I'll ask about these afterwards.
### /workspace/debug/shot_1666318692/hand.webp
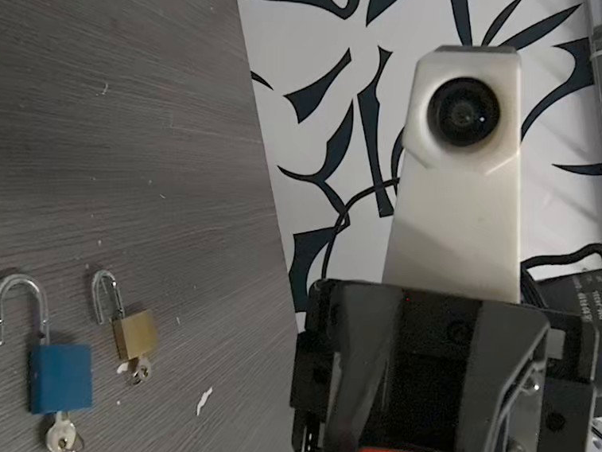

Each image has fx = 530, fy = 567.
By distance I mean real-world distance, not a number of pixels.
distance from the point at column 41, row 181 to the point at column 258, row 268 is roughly 33.4 cm
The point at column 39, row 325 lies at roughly 30.8 cm from the camera.
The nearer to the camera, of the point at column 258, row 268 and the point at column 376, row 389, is the point at column 376, row 389.
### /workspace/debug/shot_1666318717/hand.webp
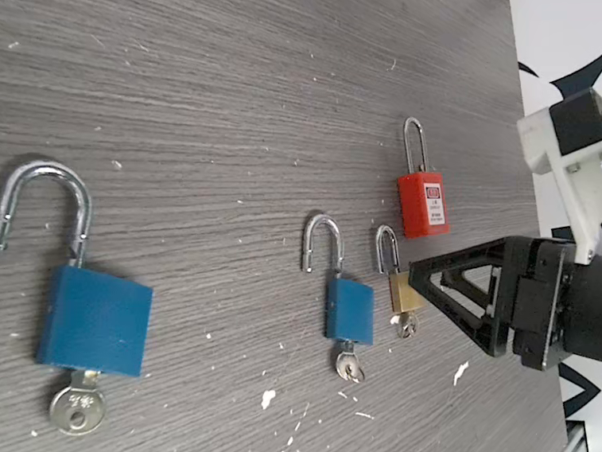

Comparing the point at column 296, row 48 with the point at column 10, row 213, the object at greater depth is the point at column 296, row 48.
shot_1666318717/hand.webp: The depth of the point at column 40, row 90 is 21.7 cm.
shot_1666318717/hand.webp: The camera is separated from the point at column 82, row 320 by 20.0 cm.
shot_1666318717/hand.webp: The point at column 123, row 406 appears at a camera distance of 21.9 cm.
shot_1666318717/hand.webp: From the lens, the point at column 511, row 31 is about 69.1 cm away.
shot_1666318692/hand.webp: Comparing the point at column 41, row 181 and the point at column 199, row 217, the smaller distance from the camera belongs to the point at column 41, row 181.
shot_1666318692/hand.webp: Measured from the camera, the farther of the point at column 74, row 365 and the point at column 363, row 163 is the point at column 363, row 163.
